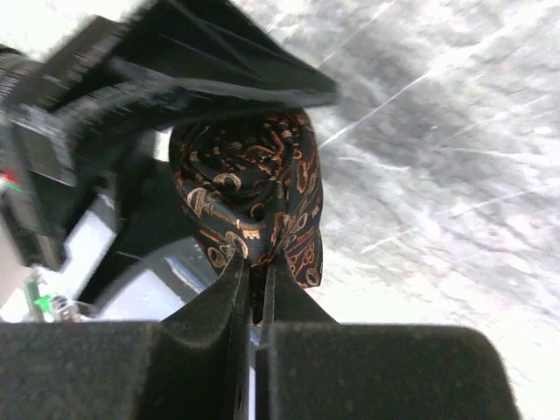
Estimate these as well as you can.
Compare the point at x=236, y=172 with the point at x=255, y=56: which one is closer to the camera?
=> The point at x=236, y=172.
For this image, is the point at x=521, y=204 less than 400 millimeters away from the camera? Return a boolean.
=> True
What's the camera's distance to the point at x=368, y=31? No need to be exact.
=> Approx. 198 millimeters.
Length of the straight line joining the point at x=388, y=161 and the point at x=368, y=31? No need to be exact.
=> Approx. 73 millimeters.
Give the depth of the point at x=547, y=243 relative to the camera. No need to be exact.
=> Approx. 196 millimeters.
